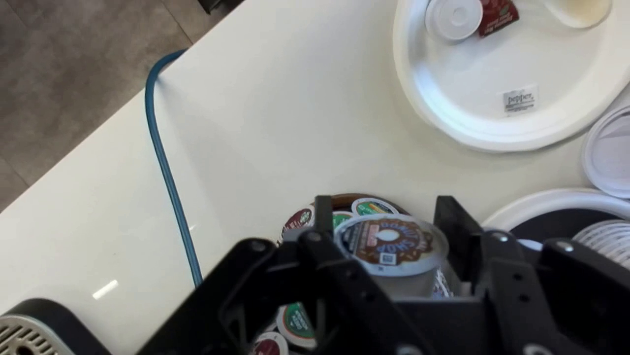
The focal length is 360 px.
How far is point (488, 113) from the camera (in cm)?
37.0
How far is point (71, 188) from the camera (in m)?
0.457
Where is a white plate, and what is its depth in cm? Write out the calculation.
Position in the image: (472, 78)
Opposite edges: (511, 23), (511, 151)
Size in pixels = 151 - 23 = 128 px
Actual size ~ 12.3 cm
Depth = focal length * actual size / size in pixels = 360 * 12.3 / 128 = 34.6 cm
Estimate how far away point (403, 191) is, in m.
0.409
